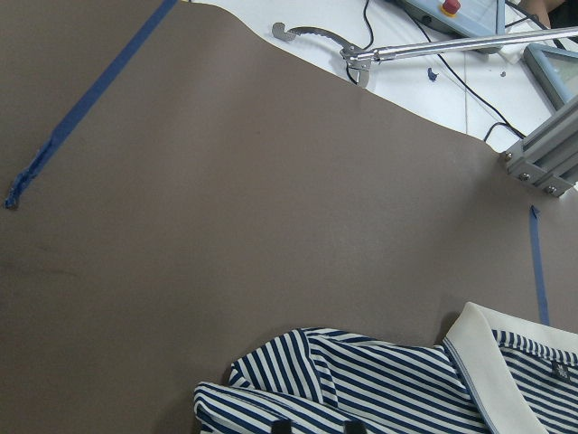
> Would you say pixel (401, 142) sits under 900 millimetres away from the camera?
Yes
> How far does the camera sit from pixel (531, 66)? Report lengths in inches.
33 inches
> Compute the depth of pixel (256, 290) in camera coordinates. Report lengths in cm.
27 centimetres
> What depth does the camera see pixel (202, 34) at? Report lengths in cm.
38 centimetres
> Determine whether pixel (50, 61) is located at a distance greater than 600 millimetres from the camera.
No
